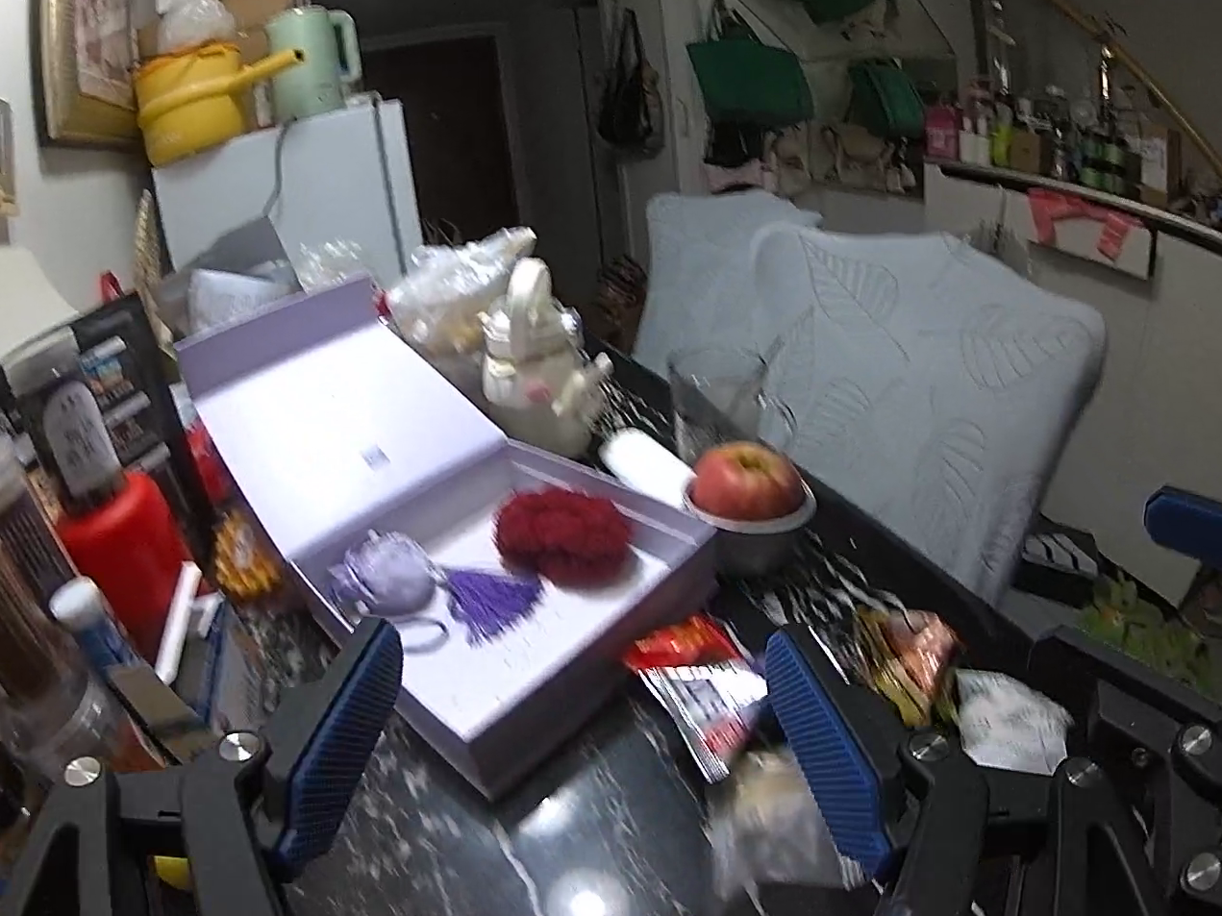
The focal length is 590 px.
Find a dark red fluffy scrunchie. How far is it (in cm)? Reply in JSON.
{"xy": [567, 536], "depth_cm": 41.2}
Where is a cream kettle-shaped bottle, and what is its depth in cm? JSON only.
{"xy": [540, 388], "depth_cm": 52.3}
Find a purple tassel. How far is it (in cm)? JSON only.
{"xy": [486, 606], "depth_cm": 41.3}
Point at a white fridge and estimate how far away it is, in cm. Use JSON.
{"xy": [337, 176], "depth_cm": 96.2}
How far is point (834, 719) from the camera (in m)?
0.081
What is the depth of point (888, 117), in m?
1.843
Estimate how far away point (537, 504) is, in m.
0.445
